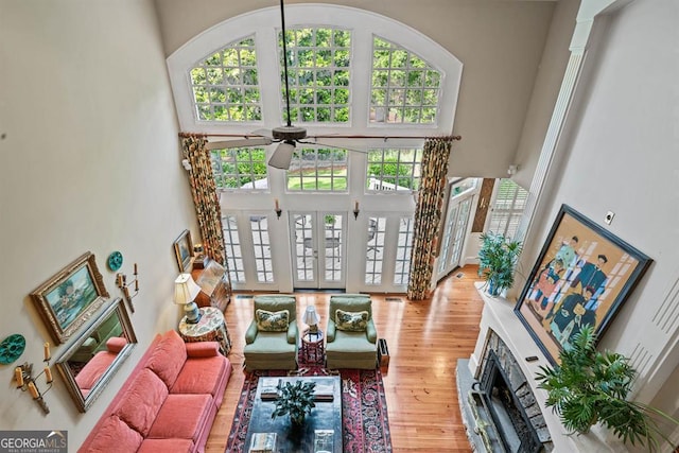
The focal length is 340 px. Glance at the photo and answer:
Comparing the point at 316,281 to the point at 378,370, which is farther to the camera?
the point at 316,281

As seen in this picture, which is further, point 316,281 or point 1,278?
point 316,281

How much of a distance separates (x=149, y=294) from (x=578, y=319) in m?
5.12

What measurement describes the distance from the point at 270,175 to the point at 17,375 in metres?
4.07

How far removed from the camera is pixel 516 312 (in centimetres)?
423

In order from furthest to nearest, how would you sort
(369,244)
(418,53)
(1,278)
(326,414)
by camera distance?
(369,244) → (418,53) → (326,414) → (1,278)

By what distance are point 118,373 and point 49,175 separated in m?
2.39

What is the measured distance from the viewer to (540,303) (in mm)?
3834

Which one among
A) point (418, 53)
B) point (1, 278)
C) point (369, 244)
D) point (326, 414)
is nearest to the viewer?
point (1, 278)

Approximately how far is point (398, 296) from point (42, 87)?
6091 mm

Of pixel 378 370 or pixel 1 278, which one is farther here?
pixel 378 370

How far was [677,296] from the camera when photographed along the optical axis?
2.41 meters

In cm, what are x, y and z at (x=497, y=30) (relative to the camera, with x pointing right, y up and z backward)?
(222, 277, -472)

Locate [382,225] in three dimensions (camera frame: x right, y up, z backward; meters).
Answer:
(0.82, 0.02, -6.38)

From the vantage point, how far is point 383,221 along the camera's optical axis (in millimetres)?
6336

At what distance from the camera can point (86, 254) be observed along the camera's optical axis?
11.3 ft

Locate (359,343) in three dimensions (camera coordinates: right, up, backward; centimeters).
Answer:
(30, -177, -509)

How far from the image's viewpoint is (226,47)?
505 centimetres

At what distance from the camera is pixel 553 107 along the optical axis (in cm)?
448

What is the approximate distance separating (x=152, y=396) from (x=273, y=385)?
4.70ft

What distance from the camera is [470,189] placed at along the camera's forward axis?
6.74 meters

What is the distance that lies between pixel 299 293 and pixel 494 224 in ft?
14.9

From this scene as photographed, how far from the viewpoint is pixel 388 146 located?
5629mm
